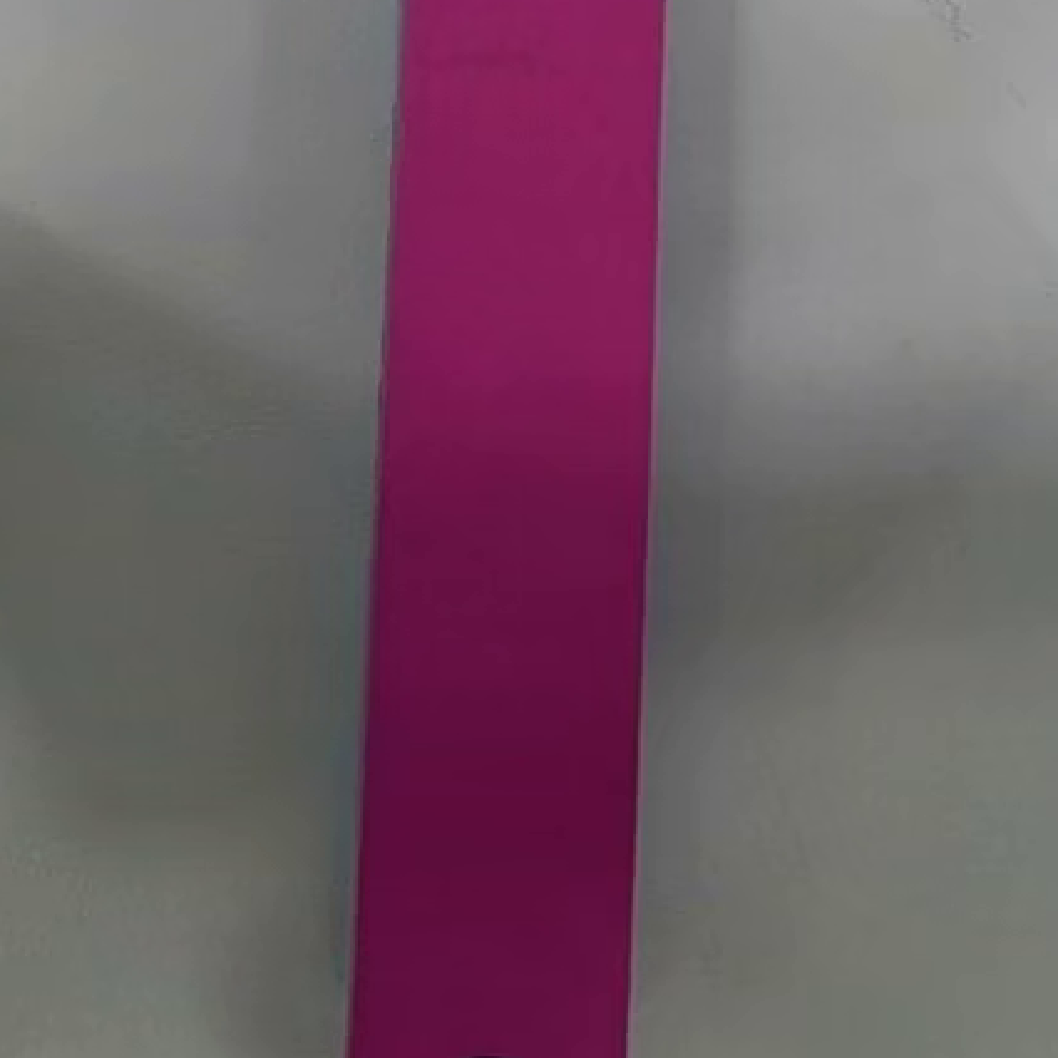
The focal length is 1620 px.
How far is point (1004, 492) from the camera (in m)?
0.135
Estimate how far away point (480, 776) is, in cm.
11.6
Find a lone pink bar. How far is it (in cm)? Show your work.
Location: (520, 391)
Opposite edges: (384, 350), (654, 364)
Apparent span = √((654 − 384)² + (364 − 350)²) = 270 px
Physical span ≈ 2.0 cm
Depth = focal length × physical span / apparent span = 1620 × 2.0 / 270 = 12.0 cm
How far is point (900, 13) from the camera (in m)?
0.140
